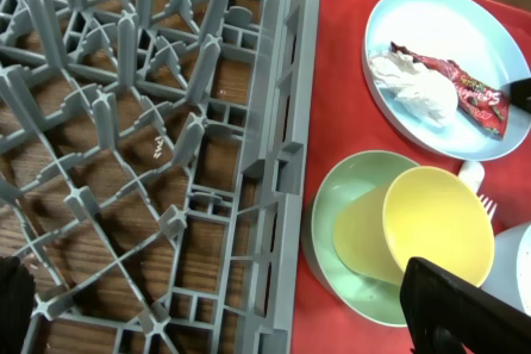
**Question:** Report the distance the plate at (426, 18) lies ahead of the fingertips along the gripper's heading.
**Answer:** Around 33.9 cm

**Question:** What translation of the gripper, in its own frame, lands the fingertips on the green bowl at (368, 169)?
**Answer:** 11.9 cm to the right, 8.1 cm down, 19.1 cm forward

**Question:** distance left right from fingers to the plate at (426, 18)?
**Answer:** 21.5 cm to the right

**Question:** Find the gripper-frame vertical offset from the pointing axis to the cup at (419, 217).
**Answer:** 9.6 cm down

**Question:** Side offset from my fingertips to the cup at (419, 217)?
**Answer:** 14.3 cm to the right

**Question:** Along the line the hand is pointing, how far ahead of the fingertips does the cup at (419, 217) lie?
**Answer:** Around 15.0 cm

